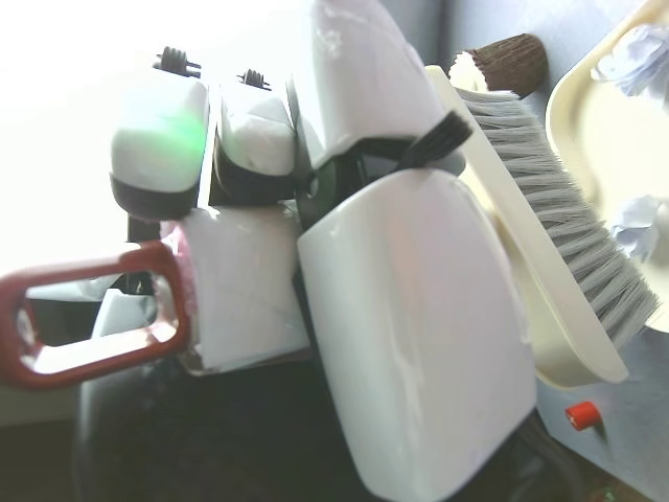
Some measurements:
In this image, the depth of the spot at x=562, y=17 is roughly 223 millimeters.
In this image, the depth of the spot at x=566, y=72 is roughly 246 millimeters.
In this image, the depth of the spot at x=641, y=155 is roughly 205 millimeters.
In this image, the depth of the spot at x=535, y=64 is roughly 257 millimeters.
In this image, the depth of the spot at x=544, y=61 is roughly 259 millimeters.
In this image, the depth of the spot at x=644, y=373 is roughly 290 millimeters.
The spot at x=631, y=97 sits 195 millimeters from the camera.
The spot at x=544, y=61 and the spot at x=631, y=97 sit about 91 millimeters from each other.
